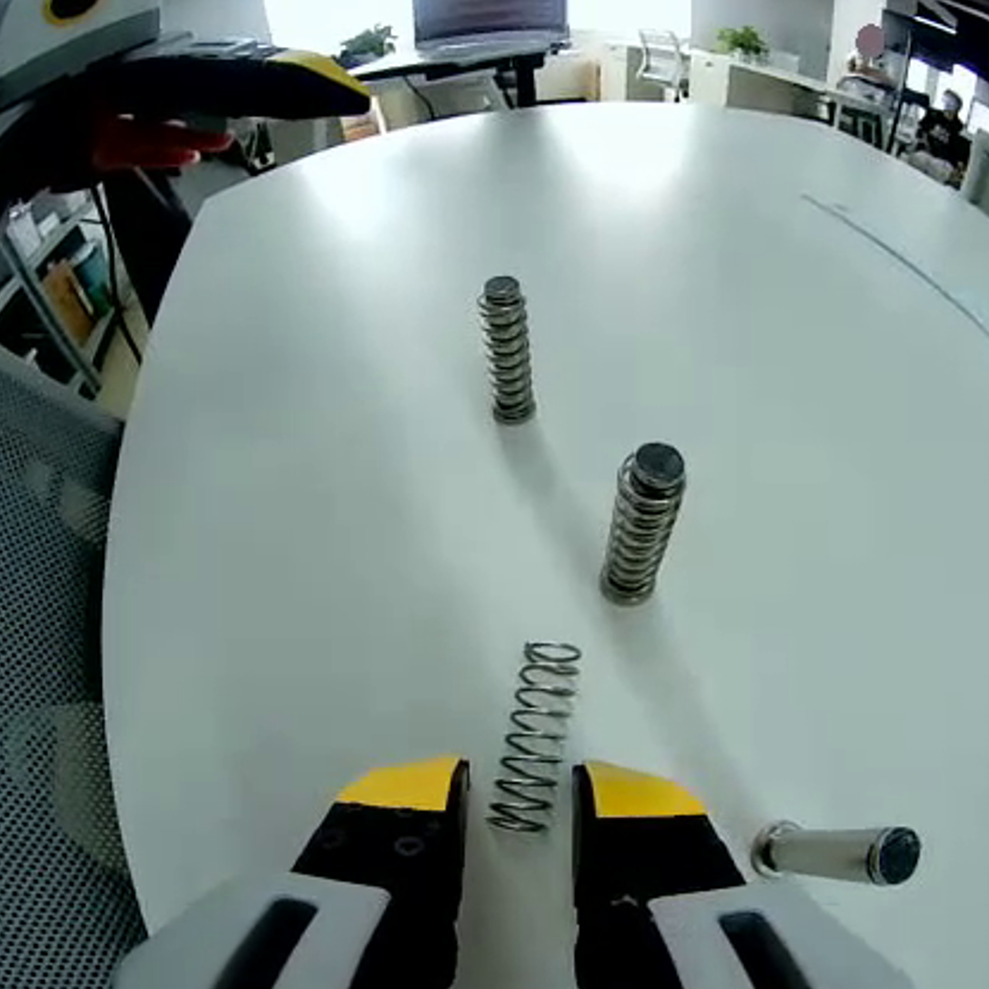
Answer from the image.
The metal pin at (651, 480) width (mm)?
roughly 14mm

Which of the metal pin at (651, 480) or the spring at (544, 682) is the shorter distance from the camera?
the metal pin

